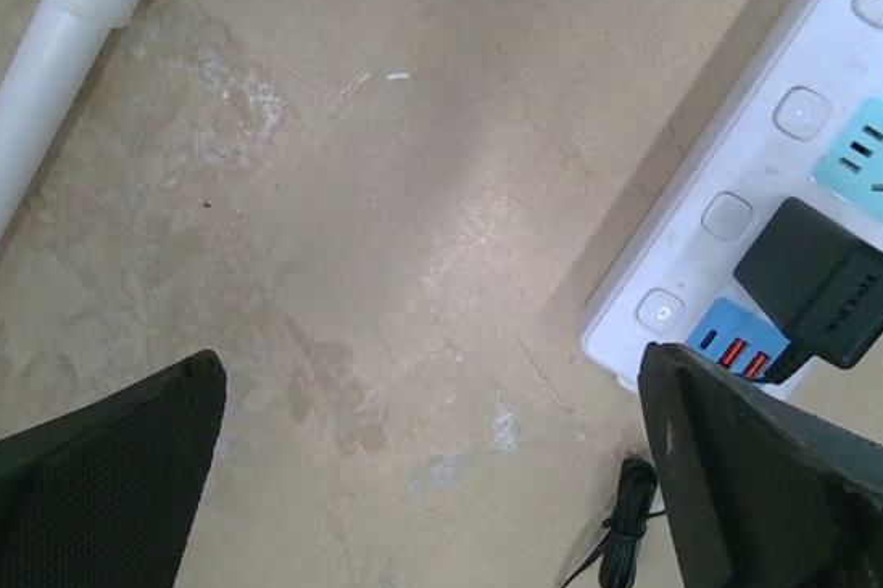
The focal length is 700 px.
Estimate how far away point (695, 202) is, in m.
0.243
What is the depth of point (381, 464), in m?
0.326
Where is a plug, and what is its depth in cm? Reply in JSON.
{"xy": [827, 284], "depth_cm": 19.4}
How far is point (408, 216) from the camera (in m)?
0.292
